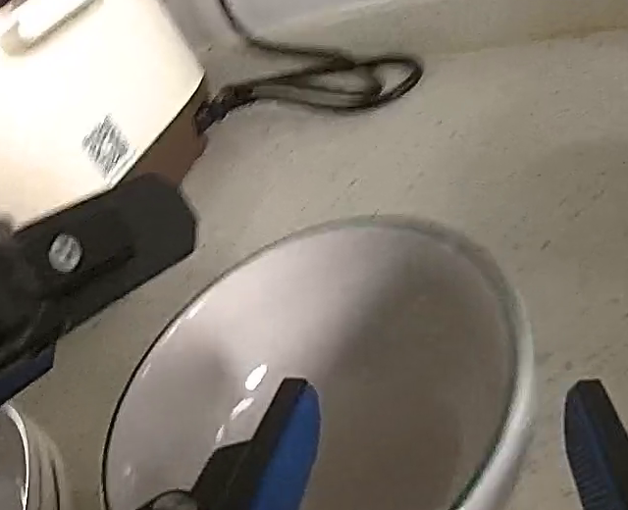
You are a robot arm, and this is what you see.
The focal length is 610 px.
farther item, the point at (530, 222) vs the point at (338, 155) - The point at (338, 155)
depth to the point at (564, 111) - 24.5 cm
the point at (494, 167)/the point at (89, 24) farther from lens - The point at (89, 24)
